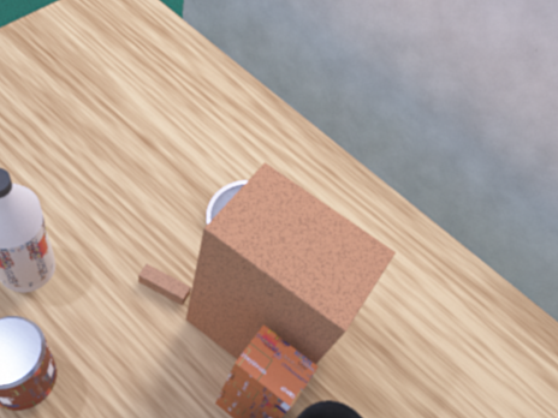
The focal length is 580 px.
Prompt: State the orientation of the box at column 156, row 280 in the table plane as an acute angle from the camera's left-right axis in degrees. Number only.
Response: 25

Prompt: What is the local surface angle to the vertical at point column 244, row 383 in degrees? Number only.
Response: 0

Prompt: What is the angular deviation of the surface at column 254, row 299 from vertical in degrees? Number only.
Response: 0

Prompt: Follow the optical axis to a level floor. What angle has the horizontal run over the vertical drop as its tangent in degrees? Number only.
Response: 32

